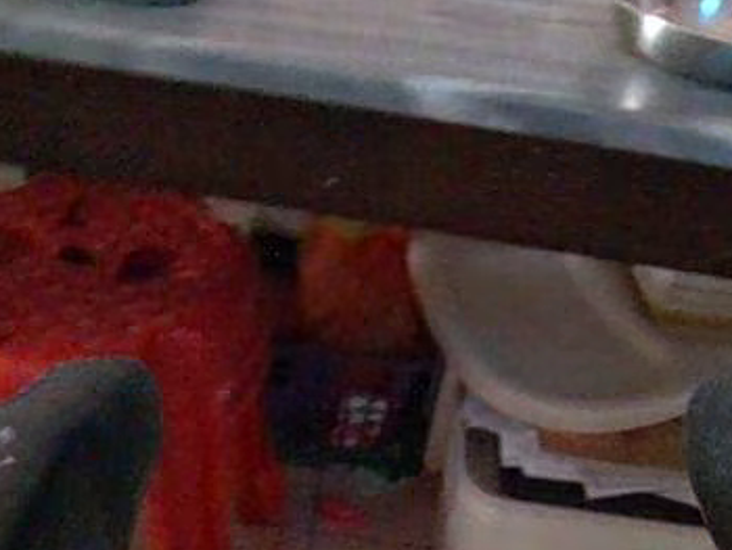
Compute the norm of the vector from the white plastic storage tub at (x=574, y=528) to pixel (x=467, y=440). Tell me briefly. Close to 160 millimeters.
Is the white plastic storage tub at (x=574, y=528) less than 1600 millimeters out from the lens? yes
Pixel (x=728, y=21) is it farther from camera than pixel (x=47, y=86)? yes
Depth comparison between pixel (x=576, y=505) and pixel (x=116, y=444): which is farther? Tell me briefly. The more distant is pixel (x=576, y=505).
